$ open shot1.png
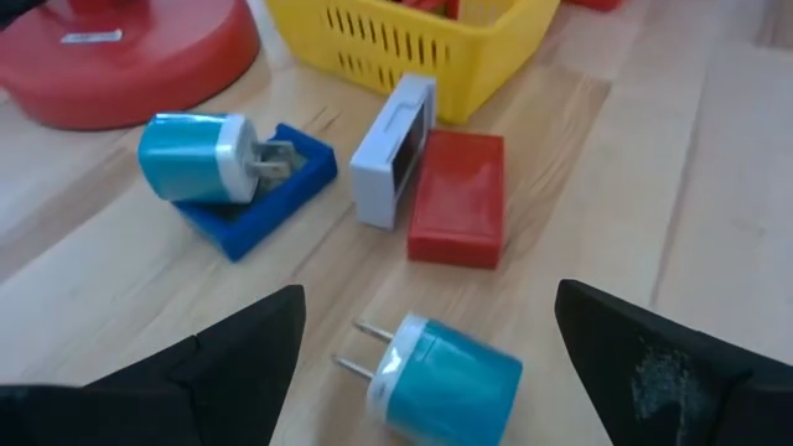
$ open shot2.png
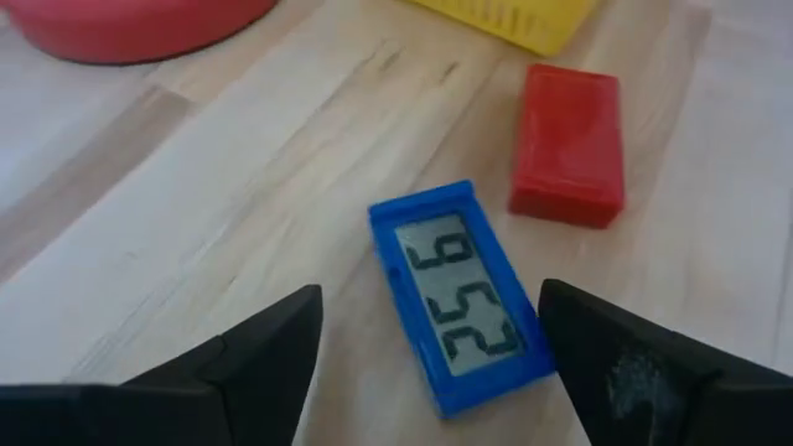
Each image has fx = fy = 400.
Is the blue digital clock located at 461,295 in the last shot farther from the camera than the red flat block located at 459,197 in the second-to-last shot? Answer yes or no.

No

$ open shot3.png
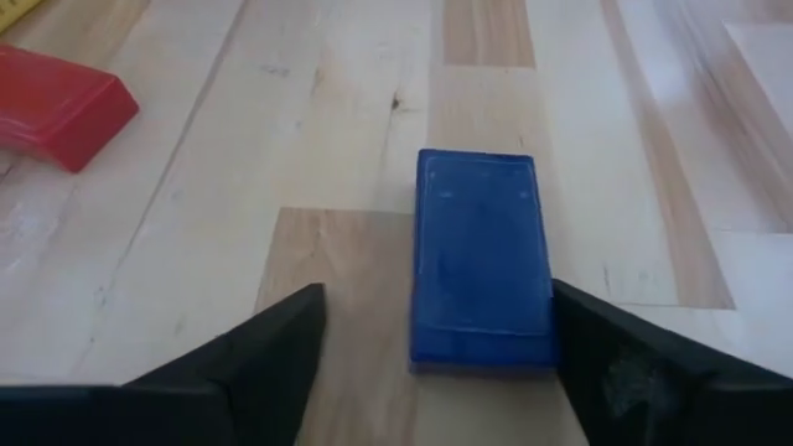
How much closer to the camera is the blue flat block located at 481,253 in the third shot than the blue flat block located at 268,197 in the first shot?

6.8 cm

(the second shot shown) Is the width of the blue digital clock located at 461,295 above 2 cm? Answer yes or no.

Yes

